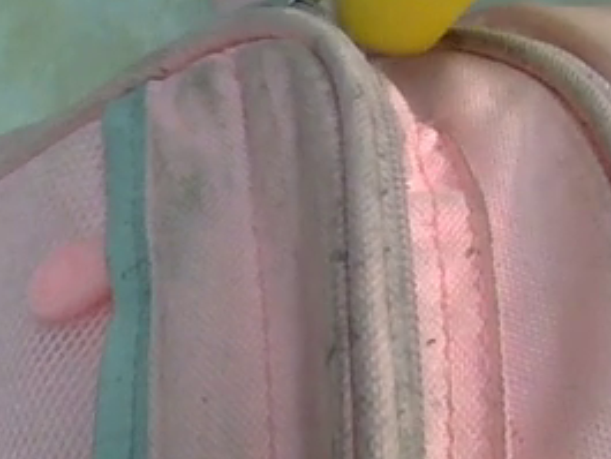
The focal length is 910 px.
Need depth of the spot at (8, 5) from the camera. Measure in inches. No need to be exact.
18 inches.

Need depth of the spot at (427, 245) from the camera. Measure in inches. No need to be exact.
5 inches.

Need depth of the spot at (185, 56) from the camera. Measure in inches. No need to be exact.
6 inches.

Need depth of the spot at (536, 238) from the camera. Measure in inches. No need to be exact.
5 inches.

